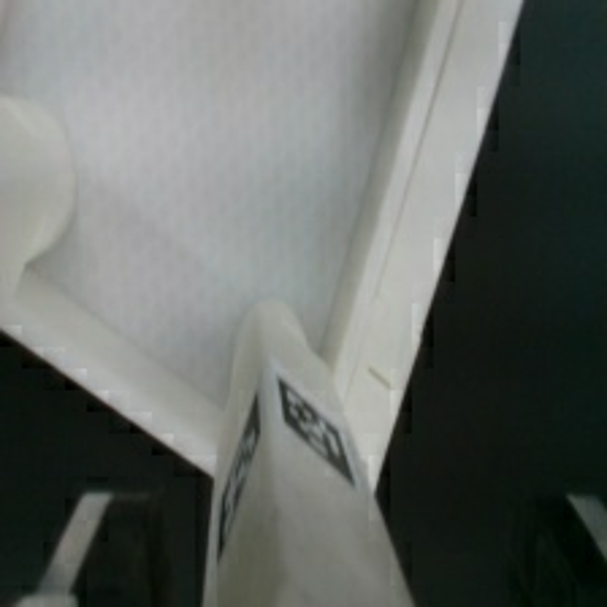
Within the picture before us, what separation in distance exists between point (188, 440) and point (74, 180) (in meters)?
0.073

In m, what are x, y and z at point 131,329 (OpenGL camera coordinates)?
(-0.074, -0.007, -0.179)

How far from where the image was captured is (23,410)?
17.9 cm

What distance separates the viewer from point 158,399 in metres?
0.161

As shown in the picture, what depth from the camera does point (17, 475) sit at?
0.181 m

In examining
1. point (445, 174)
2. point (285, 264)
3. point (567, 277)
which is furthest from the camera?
point (567, 277)

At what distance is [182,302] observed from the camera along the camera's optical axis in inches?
7.13

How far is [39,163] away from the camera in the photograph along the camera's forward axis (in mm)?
143

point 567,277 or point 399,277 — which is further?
point 567,277

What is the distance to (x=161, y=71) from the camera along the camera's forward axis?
0.556 ft

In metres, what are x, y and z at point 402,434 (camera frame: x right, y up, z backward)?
(0.045, -0.037, -0.205)

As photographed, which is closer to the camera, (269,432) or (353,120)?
(269,432)

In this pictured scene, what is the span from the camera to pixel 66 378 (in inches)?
7.09

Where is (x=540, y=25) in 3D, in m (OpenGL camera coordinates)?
(0.104, 0.069, -0.191)

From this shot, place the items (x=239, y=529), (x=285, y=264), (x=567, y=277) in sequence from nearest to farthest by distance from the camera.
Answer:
(x=239, y=529) < (x=285, y=264) < (x=567, y=277)

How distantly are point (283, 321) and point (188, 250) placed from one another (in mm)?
45

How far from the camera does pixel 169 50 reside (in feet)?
0.555

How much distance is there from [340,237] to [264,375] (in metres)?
0.079

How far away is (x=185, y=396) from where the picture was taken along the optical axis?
17.5 centimetres

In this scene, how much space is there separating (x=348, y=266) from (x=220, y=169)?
58 mm

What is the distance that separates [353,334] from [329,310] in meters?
0.026

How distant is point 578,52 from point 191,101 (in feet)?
0.569

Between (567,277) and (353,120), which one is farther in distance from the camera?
(567,277)
